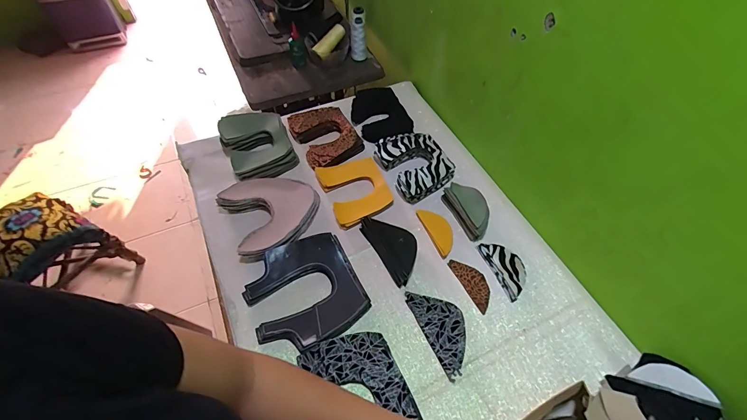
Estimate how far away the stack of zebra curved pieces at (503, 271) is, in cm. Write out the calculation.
Endpoints: (480, 243), (516, 300)
True size ≈ 12.5 cm
Size in the image = √((516 - 480)² + (300 - 243)²) = 67 px
Focal length ≈ 360 px
Depth = focal length × true size / size in the image = 360 × 12.5 / 67 = 67.2 cm
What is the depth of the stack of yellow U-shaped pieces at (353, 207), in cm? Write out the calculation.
Endpoints: (318, 167), (347, 229)
True size ≈ 14.0 cm
Size in the image = √((347 - 318)² + (229 - 167)²) = 68 px
Depth = focal length × true size / size in the image = 360 × 14.0 / 68 = 74.1 cm
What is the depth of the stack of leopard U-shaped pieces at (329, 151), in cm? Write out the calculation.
Endpoints: (310, 109), (341, 163)
True size ≈ 14.3 cm
Size in the image = √((341 - 310)² + (163 - 109)²) = 62 px
Depth = focal length × true size / size in the image = 360 × 14.3 / 62 = 83.0 cm
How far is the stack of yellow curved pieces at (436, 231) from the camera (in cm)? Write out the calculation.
Endpoints: (417, 209), (446, 258)
True size ≈ 11.0 cm
Size in the image = √((446 - 417)² + (258 - 209)²) = 57 px
Depth = focal length × true size / size in the image = 360 × 11.0 / 57 = 69.5 cm
